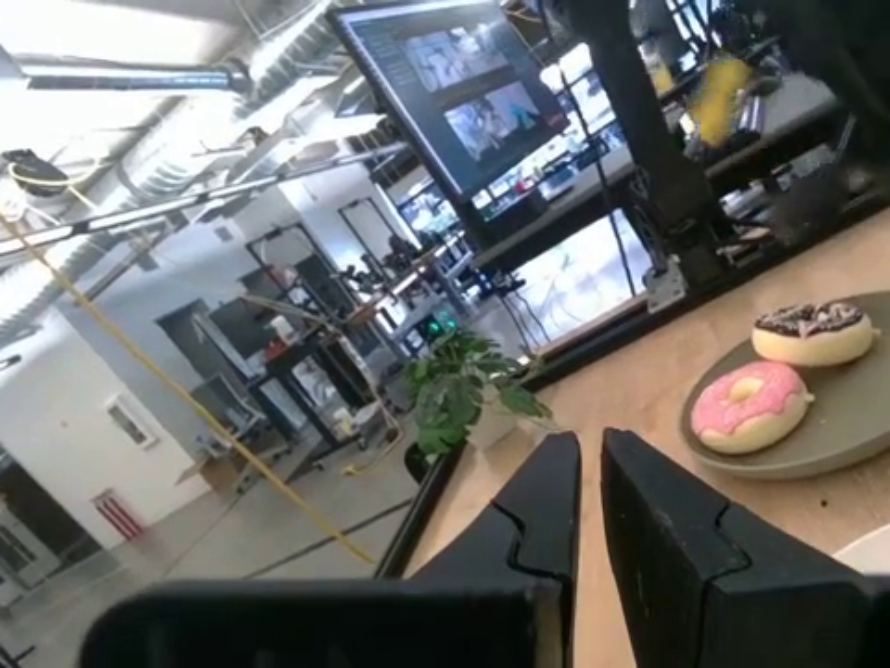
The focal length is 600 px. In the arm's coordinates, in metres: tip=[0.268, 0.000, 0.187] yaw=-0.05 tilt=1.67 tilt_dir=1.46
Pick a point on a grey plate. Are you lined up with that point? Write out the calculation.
Grey plate: pixel (883, 392)
Going straight down, the gripper lands: below the picture
Error right in the picture ≈ 0.143 m
Error up in the picture ≈ 0.262 m
Picture right, in the arm's axes = (cos(yaw), sin(yaw)) = (cos(-0.05), sin(-0.05)) = (0.999, -0.050)
Picture up, in the arm's axes = (-sin(yaw), cos(yaw)) = (0.050, 0.999)
Move = error right × picture right + error up × picture up = 0.143 × (0.999, -0.050) + 0.262 × (0.050, 0.999) = (0.156, 0.255) m
Goal = tip + move = (0.268, 0.000) + (0.156, 0.255) = (0.424, 0.255) m
Length of the move = √(0.156² + 0.255²) = 0.299 m
Lined up (within 0.02 m)? 0.299 ≥ 0.02, so no
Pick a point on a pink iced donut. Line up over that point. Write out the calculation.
Pink iced donut: pixel (751, 407)
Going straight down, the gripper lands: below the picture
Error right in the picture ≈ 0.069 m
Error up in the picture ≈ 0.285 m
Picture right, in the arm's axes = (cos(yaw), sin(yaw)) = (cos(-0.05), sin(-0.05)) = (0.999, -0.050)
Picture up, in the arm's axes = (-sin(yaw), cos(yaw)) = (0.050, 0.999)
Move = error right × picture right + error up × picture up = 0.069 × (0.999, -0.050) + 0.285 × (0.050, 0.999) = (0.083, 0.281) m
Goal = tip + move = (0.268, 0.000) + (0.083, 0.281) = (0.351, 0.281) m
Length of the move = √(0.083² + 0.281²) = 0.293 m
Lined up before the move (within 0.02 m)? 0.293 ≥ 0.02, so no
